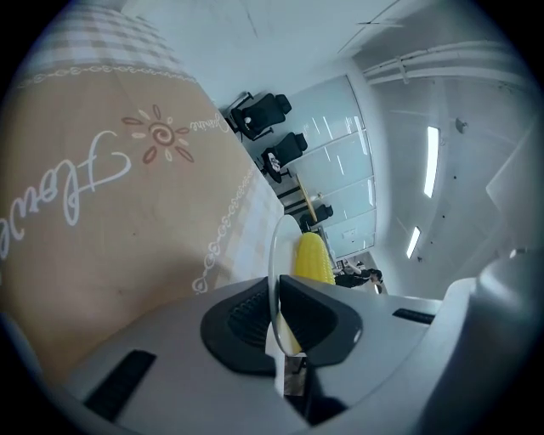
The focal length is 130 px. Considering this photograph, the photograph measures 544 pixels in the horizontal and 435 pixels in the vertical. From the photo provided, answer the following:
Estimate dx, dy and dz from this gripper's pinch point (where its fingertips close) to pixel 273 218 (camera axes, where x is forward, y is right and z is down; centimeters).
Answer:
(26.6, -1.6, -3.9)

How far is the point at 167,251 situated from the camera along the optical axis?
100mm

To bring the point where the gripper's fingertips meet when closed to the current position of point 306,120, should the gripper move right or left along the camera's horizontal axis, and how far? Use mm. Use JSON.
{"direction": "right", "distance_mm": 535}

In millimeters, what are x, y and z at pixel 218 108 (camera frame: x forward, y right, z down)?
(1314, -755, -1384)

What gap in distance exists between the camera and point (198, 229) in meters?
0.14

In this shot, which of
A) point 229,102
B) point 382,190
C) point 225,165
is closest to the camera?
point 225,165

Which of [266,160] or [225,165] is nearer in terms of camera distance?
[225,165]

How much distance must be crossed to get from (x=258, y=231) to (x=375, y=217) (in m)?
4.16

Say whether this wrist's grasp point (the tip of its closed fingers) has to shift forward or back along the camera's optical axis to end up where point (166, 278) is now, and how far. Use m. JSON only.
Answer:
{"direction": "back", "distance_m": 0.021}

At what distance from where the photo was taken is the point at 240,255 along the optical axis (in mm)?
193

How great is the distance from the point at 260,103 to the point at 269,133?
567mm

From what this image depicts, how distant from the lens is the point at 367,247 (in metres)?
4.07

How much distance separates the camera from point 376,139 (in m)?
2.03

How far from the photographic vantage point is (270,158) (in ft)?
6.59

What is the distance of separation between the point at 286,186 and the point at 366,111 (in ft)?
7.41

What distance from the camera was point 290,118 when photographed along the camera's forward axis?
6.396ft

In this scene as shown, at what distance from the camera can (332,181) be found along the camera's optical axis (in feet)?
8.76

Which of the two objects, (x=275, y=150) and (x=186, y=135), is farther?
(x=275, y=150)

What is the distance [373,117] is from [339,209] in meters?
2.21

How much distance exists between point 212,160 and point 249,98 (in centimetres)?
191.1

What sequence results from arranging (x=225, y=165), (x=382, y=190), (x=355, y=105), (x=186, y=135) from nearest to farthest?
(x=186, y=135) < (x=225, y=165) < (x=355, y=105) < (x=382, y=190)

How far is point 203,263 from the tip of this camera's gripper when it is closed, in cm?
9.5

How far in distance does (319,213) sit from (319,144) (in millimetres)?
1558

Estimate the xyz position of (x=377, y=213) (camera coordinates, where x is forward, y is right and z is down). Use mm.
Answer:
(3144, 2938, -8)

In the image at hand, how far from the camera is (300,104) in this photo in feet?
5.88

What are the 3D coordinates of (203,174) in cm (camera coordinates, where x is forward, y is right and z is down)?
(18.4, -11.5, -6.3)

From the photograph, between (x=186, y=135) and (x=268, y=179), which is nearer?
(x=186, y=135)
